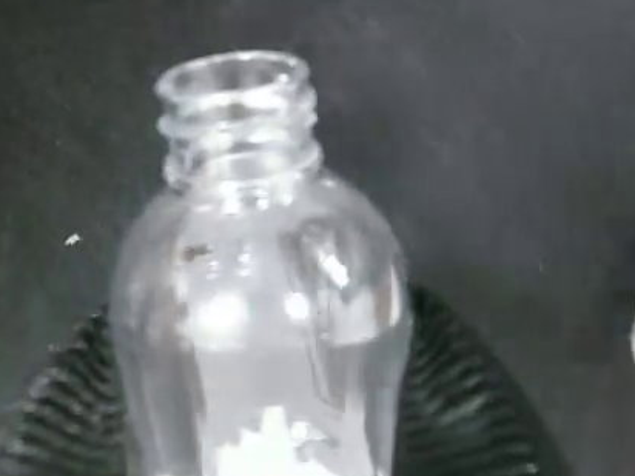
In this image, the depth of the point at (90, 182) is roughly 14 cm.
From the viewpoint of this photo, the point at (82, 450) is 9 cm away.
Measured from the camera, the farther of the point at (615, 433) and the point at (617, 194) is the point at (615, 433).
From where the picture was taken, the point at (427, 197) is about 14 cm away.
Looking through the camera, the point at (210, 51) is about 13 cm away.
The vector from the point at (145, 114) to the point at (210, 51) has a length of 2 cm.
Going straight from the point at (82, 450) to the point at (615, 433) covers 13 cm.
